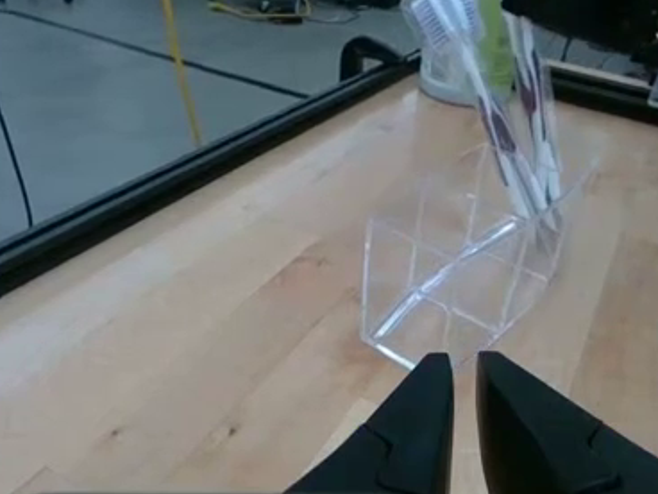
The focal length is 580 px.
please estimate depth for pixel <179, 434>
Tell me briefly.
From the viewpoint of this photo, pixel <179, 434> is 26.5 cm away.
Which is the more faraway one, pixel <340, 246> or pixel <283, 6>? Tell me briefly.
Looking at pixel <340, 246> and pixel <283, 6>, the one further back is pixel <283, 6>.
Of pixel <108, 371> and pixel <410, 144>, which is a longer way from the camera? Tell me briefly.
Given pixel <108, 371> and pixel <410, 144>, the farther one from the lens is pixel <410, 144>.
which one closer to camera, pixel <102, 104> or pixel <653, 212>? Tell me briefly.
Of pixel <653, 212> and pixel <102, 104>, the one nearer the lens is pixel <653, 212>.
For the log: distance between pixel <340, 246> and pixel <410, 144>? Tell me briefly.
Going straight from pixel <340, 246> to pixel <410, 144> covers 18.8 cm.
